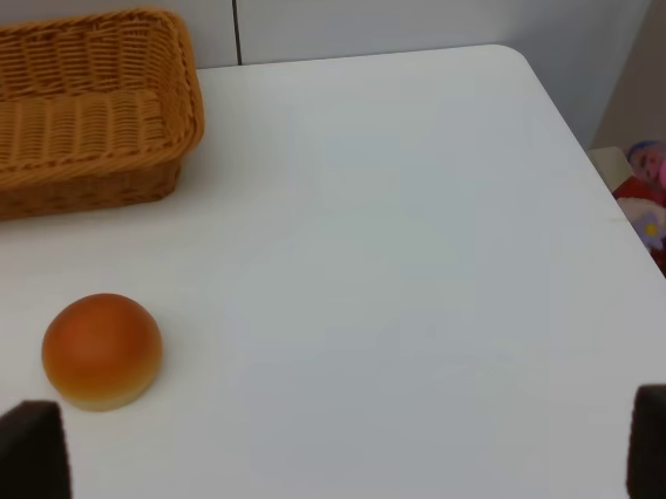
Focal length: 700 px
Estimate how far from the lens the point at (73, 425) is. 413 millimetres, roughly.
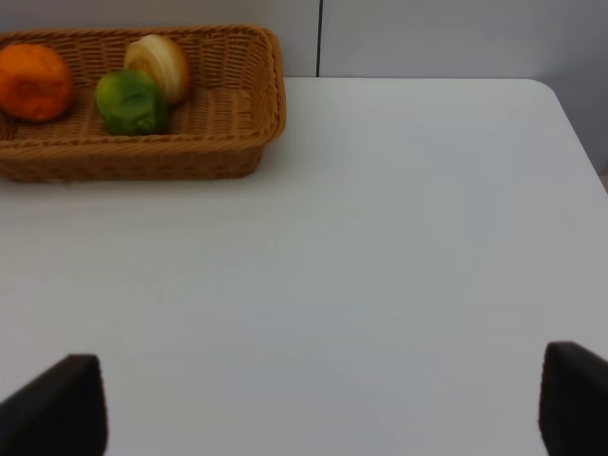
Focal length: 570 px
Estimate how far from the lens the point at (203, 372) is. 413 millimetres, roughly.
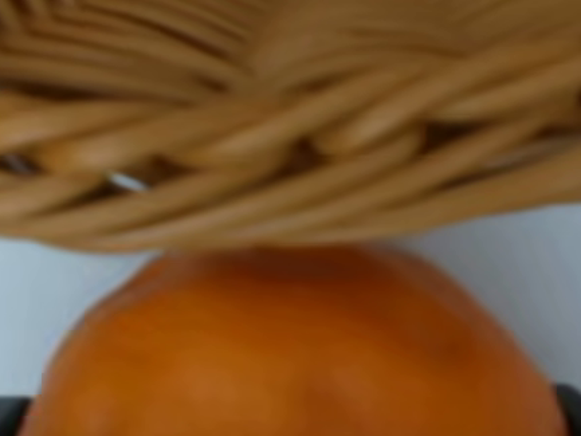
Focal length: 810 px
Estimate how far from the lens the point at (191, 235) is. 72 millimetres, roughly.
